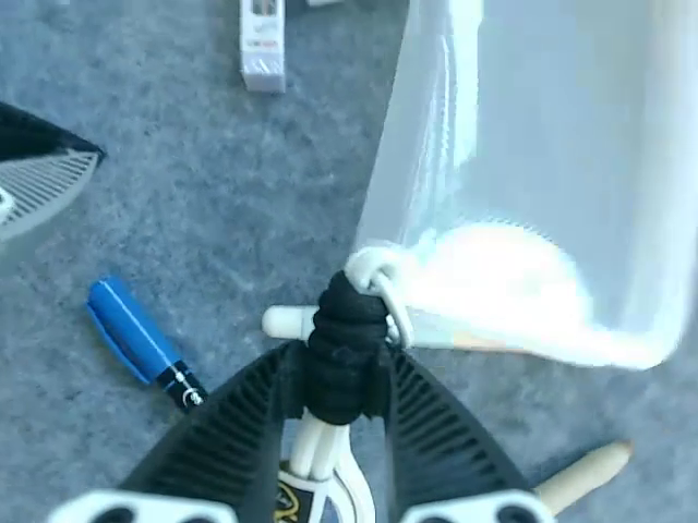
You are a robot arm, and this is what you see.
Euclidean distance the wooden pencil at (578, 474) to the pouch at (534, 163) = 12.4 cm
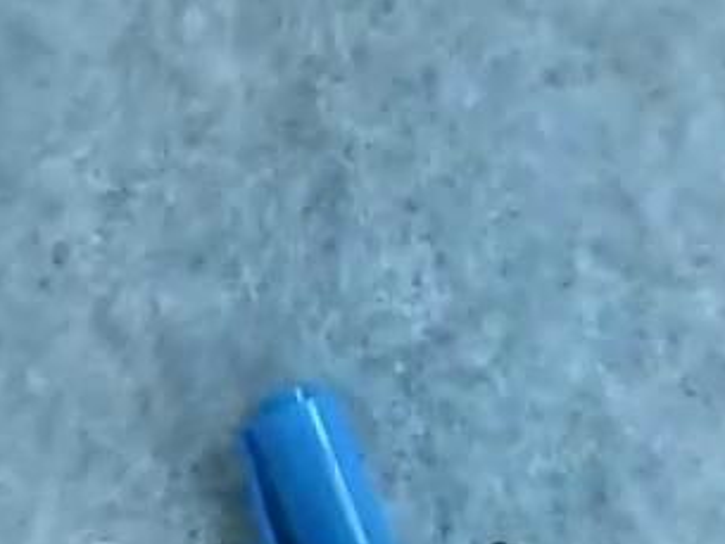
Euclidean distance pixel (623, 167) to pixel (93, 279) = 8.2 cm
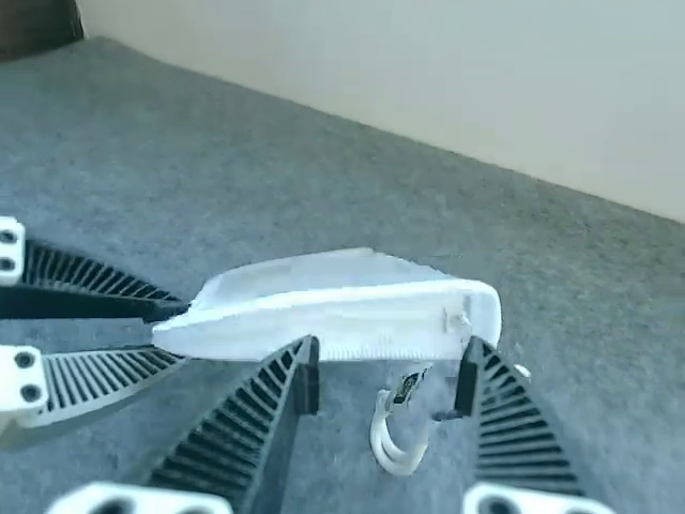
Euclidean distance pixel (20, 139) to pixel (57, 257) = 40.2 cm
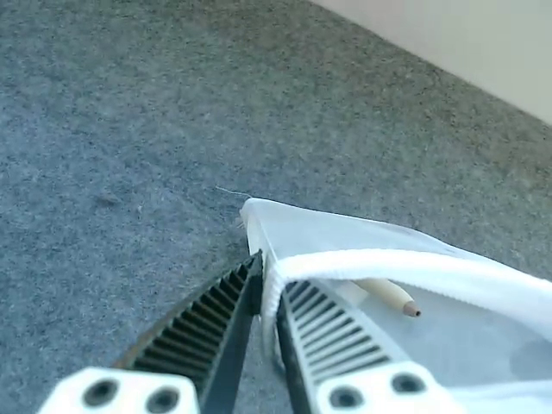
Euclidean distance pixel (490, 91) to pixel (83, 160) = 44.1 cm
